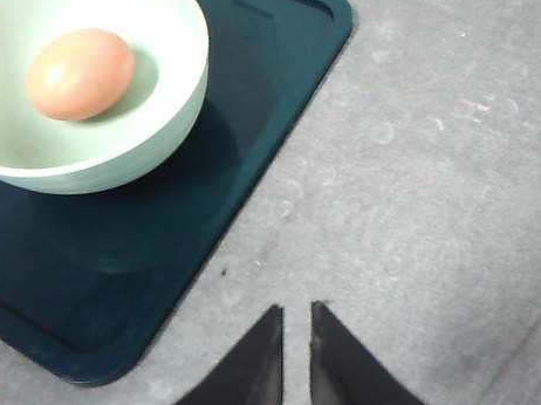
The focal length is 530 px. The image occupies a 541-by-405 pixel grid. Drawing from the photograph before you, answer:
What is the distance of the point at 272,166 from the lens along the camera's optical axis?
28.7 centimetres

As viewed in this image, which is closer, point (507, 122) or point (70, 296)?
point (70, 296)

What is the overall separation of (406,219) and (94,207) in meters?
0.162

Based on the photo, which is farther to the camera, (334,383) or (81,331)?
(81,331)

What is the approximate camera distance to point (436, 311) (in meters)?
0.244

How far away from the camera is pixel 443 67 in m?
0.307

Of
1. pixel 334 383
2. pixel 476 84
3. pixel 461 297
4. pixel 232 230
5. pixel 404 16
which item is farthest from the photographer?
pixel 404 16

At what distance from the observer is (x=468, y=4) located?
0.328 metres

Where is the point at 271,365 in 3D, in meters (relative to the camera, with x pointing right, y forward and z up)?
(0.000, 0.095, -0.029)

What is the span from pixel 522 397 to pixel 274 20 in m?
0.248

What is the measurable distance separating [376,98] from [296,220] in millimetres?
89

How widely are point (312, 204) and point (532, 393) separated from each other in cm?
13.1

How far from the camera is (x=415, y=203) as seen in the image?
269mm

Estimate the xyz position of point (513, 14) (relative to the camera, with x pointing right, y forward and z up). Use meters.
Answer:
(0.150, 0.321, 0.116)

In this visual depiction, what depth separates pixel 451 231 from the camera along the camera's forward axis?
260 mm

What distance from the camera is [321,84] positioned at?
309mm

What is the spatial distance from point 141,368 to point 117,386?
1.2cm

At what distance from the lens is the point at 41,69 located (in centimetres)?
27.4

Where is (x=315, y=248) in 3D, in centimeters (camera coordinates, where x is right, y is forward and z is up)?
(2.2, 26.3, -2.3)

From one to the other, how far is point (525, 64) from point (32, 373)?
1.005 feet

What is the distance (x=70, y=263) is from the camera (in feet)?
0.878

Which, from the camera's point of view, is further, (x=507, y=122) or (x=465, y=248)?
(x=507, y=122)

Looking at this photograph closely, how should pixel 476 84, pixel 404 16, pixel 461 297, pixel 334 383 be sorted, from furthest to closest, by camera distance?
pixel 404 16
pixel 476 84
pixel 461 297
pixel 334 383
